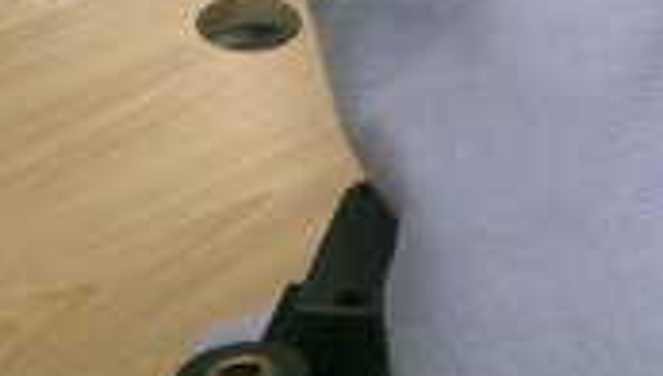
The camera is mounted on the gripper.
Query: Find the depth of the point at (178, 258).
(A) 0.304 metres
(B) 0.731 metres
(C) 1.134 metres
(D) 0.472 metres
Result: (A) 0.304 metres
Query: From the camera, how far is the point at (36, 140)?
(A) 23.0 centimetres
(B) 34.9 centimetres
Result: (B) 34.9 centimetres
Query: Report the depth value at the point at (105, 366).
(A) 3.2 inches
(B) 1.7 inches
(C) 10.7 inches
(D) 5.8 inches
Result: (C) 10.7 inches
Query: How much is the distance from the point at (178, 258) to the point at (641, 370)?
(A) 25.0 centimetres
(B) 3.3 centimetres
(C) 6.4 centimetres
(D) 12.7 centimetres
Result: (A) 25.0 centimetres
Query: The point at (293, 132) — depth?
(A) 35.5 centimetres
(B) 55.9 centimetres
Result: (A) 35.5 centimetres
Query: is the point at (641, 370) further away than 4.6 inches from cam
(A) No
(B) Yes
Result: (A) No
